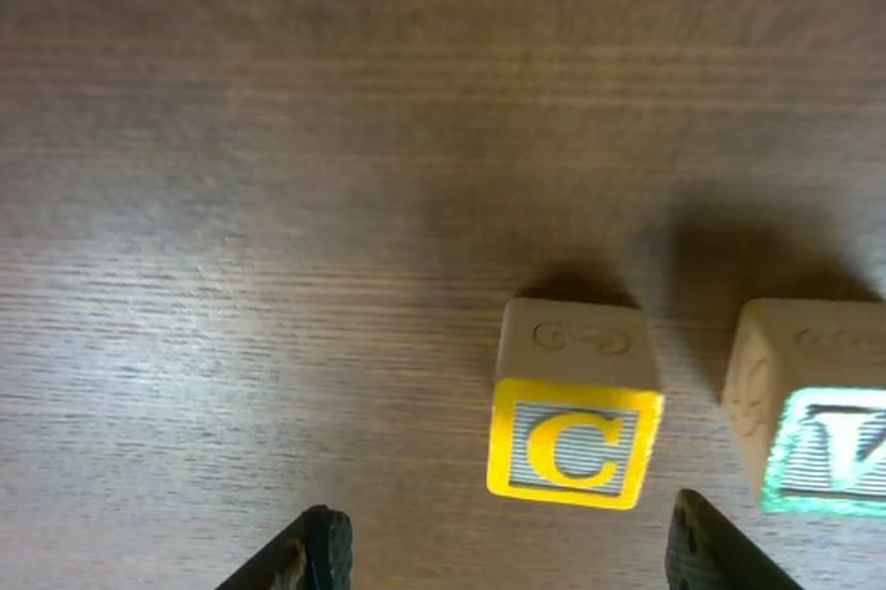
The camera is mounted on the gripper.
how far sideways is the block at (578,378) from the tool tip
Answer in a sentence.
The lateral move that lines the hand up with the block at (578,378) is 1.7 cm to the right.
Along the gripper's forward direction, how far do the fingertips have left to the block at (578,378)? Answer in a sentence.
The gripper's remaining advance to be level with the block at (578,378) is 2.0 cm.
